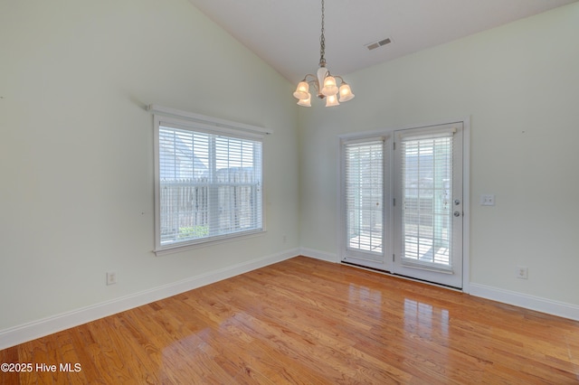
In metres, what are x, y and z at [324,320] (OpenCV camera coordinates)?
(0.33, 1.21, 2.51)

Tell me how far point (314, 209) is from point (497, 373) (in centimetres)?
309

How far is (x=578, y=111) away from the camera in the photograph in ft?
8.09

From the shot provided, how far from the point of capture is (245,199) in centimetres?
389

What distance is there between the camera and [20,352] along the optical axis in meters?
2.05

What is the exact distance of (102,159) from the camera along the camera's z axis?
2586mm

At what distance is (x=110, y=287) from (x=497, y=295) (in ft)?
13.4

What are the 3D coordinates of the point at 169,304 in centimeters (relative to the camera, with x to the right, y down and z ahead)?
(-130, 121, 287)

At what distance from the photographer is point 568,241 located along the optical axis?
2535 mm

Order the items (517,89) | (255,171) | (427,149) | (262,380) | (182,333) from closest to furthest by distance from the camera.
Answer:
(262,380) < (182,333) < (517,89) < (427,149) < (255,171)

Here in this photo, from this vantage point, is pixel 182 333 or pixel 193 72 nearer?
pixel 182 333

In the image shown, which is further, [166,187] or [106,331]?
[166,187]

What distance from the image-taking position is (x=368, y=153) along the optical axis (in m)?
3.91

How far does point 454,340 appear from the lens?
2176 millimetres

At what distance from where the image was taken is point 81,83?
2.46 metres

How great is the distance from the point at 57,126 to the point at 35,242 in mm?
1025

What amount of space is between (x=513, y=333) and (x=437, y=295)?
2.68 ft

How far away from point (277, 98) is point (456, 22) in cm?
251

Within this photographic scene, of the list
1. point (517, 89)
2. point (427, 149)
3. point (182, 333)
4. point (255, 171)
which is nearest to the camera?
point (182, 333)

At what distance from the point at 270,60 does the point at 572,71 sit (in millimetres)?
3448

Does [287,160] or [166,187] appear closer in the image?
[166,187]

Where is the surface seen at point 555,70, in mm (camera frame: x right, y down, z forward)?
(2583, -1188, 2562)

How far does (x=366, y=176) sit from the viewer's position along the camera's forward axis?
12.9 ft
